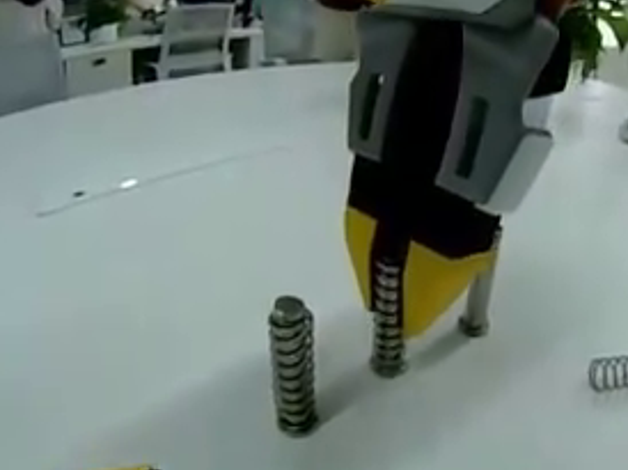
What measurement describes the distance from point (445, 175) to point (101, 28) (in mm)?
3795

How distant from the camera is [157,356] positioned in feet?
0.74

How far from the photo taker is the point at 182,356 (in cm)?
22.7

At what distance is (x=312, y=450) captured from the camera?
0.574 ft

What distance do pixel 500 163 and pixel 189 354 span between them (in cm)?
16.8

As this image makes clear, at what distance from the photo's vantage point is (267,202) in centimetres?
39.3

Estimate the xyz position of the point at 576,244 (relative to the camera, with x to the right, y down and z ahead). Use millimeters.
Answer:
(197, 6, 329)

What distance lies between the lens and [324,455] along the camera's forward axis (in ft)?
0.57

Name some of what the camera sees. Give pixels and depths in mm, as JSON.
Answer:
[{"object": "small steel coil spring", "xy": [388, 306], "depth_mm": 194}]

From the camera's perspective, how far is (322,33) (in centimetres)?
158.1

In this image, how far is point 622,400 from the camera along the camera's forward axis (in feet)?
0.60

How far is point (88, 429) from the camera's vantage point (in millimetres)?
182

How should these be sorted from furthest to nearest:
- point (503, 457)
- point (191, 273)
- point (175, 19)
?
1. point (175, 19)
2. point (191, 273)
3. point (503, 457)

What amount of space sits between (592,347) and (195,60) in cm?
317.0

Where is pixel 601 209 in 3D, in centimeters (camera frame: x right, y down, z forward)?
(26.3, -2.6, 39.2)

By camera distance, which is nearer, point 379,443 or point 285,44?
point 379,443

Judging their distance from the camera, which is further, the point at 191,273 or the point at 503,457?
the point at 191,273

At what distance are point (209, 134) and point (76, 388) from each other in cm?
43.7
